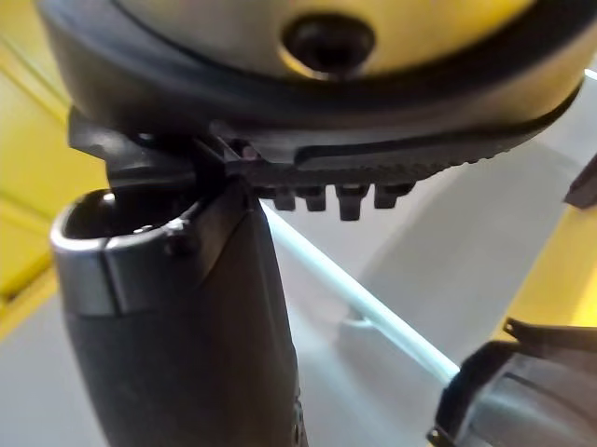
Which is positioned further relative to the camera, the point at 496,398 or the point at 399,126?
the point at 496,398

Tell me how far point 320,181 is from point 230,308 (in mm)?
39

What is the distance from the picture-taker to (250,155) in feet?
0.212

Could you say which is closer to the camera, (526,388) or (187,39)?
(187,39)

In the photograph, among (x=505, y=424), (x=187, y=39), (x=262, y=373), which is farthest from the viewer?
(x=505, y=424)

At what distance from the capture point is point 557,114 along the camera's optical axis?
61 mm

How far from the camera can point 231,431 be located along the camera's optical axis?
2.51 inches

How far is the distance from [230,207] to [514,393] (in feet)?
0.514

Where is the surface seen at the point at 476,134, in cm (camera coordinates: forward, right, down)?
(5.9, 3.6, -1.9)

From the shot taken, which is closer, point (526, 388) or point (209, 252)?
point (209, 252)

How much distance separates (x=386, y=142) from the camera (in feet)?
0.197

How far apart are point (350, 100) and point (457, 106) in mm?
20

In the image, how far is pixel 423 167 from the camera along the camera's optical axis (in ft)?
0.236

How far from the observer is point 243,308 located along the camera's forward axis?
2.56 inches

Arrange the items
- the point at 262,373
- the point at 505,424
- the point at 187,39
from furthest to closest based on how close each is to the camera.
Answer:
the point at 505,424 > the point at 262,373 > the point at 187,39

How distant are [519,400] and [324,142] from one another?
5.94 inches

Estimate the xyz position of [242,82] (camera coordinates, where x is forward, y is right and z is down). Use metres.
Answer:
(0.051, -0.011, -0.026)

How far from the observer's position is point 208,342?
0.057m

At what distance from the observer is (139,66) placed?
4.8cm

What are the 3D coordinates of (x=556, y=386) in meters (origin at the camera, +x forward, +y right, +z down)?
(0.121, 0.110, 0.069)

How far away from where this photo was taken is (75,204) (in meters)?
0.057

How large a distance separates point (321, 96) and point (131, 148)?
4.0 cm

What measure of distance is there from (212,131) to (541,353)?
6.91 inches
